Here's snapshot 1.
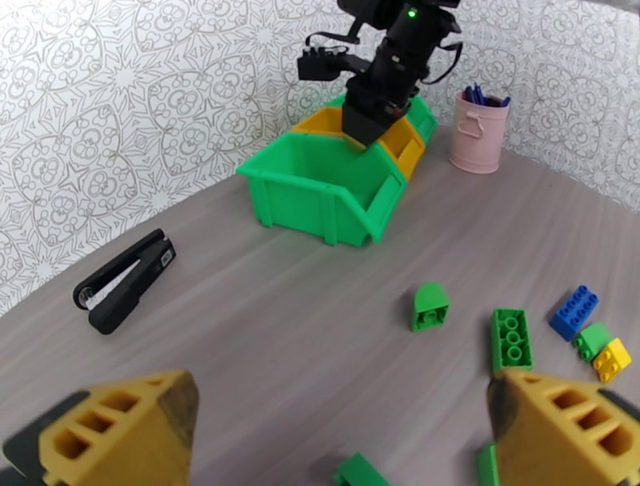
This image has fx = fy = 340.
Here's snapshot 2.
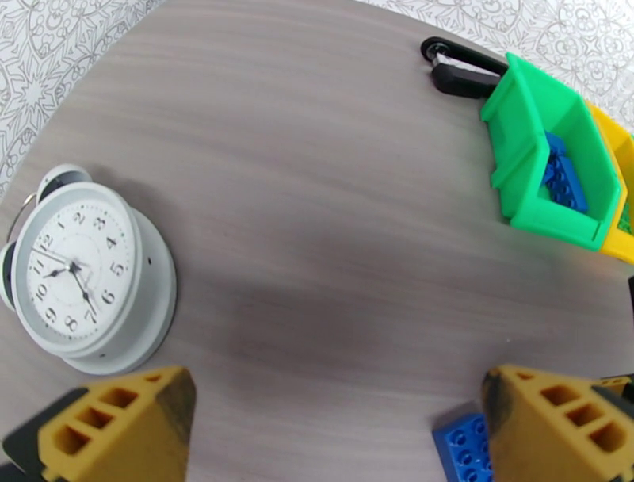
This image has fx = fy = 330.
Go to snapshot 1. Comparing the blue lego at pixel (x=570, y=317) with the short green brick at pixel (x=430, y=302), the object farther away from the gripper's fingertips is the blue lego.
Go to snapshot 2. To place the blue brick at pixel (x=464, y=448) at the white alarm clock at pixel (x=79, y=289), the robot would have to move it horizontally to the left in the image.
